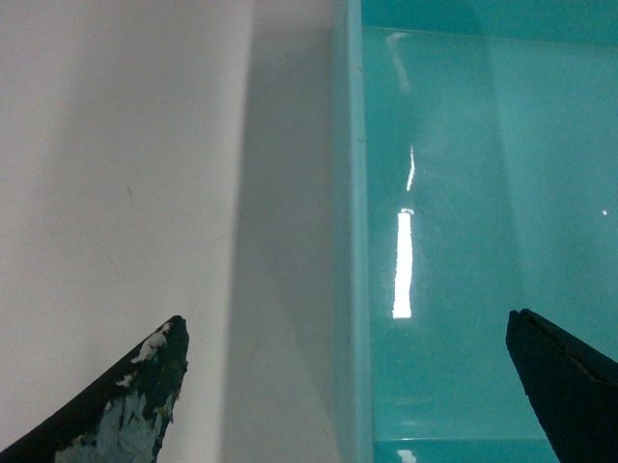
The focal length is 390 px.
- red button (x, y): red button not visible
- pixel of the white tabletop: <116, 146>
